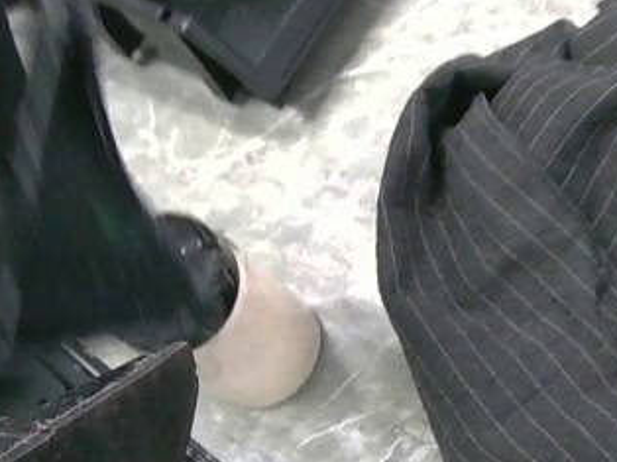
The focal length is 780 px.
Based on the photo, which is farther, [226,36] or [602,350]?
[226,36]

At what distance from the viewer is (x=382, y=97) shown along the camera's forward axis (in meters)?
0.460

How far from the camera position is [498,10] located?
0.455 metres

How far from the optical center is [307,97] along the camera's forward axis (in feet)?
1.583

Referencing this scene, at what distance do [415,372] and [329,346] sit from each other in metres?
0.071

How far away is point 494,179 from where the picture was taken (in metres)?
0.345

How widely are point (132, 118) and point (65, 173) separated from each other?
321 millimetres

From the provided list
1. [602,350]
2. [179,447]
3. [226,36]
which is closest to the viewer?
[179,447]

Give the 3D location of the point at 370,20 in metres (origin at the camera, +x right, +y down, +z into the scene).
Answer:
(0.040, -0.131, 0.490)

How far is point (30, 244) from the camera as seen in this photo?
223 millimetres

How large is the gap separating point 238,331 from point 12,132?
0.497 feet

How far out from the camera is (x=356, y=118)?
1.511 ft

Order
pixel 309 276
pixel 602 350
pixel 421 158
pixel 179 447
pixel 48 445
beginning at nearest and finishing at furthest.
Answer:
pixel 48 445
pixel 179 447
pixel 602 350
pixel 421 158
pixel 309 276

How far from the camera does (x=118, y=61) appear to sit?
22.19 inches

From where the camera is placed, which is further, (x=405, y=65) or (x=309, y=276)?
(x=405, y=65)

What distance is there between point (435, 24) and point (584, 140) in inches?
6.52

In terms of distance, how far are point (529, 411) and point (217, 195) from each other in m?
0.244

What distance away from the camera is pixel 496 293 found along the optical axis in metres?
0.340

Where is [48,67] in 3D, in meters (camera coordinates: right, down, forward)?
(-0.063, -0.040, 0.207)

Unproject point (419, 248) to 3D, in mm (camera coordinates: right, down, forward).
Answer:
(54, 9, 370)

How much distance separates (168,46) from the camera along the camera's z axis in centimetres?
48.4

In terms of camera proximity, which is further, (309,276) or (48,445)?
(309,276)

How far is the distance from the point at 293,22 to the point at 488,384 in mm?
246
